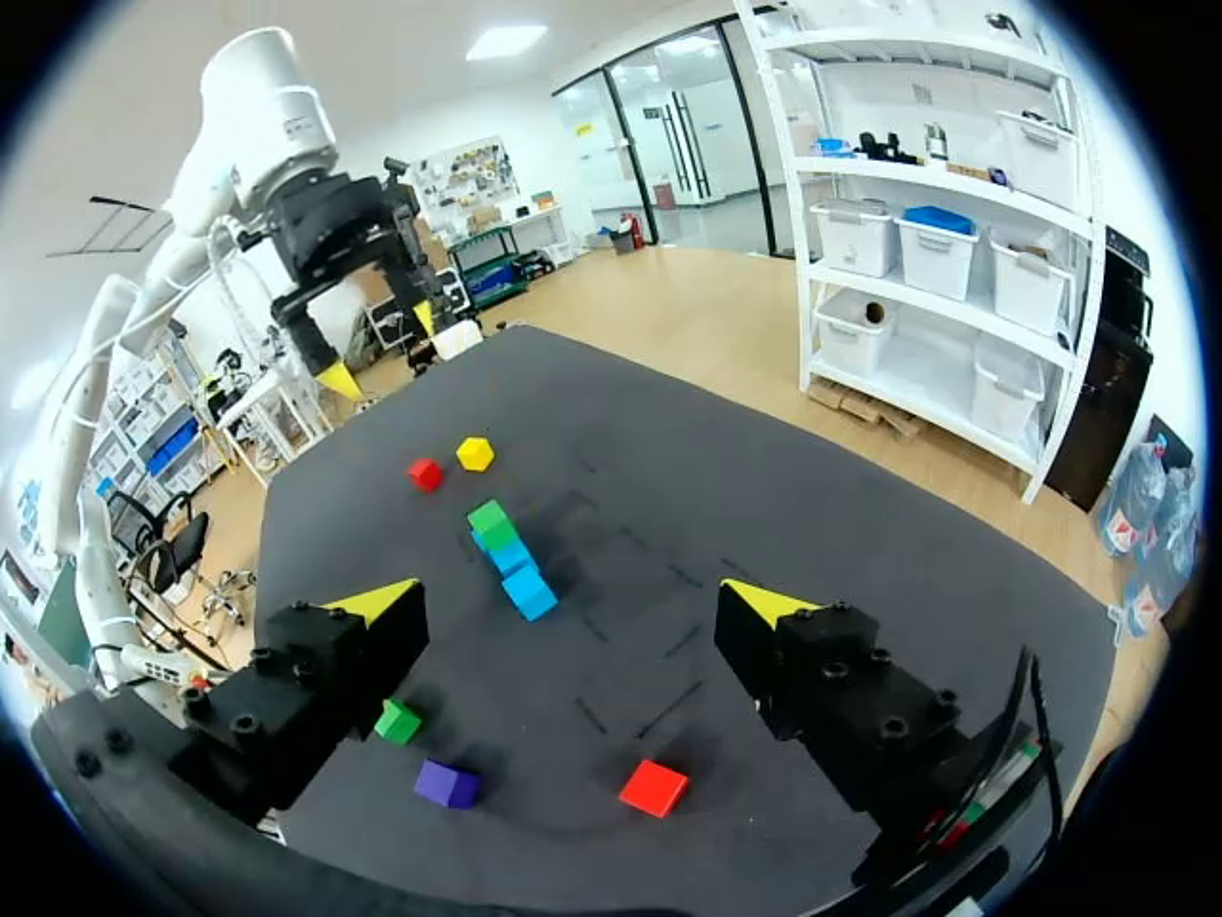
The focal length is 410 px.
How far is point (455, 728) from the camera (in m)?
0.248
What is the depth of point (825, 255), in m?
1.141
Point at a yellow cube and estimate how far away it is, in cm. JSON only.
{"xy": [478, 453], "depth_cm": 49.0}
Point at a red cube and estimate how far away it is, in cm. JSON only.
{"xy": [655, 788], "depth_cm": 16.8}
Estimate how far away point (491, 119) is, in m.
3.219
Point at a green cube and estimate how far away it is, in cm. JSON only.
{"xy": [396, 725], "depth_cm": 23.2}
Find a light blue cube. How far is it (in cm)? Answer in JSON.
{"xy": [527, 591], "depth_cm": 30.8}
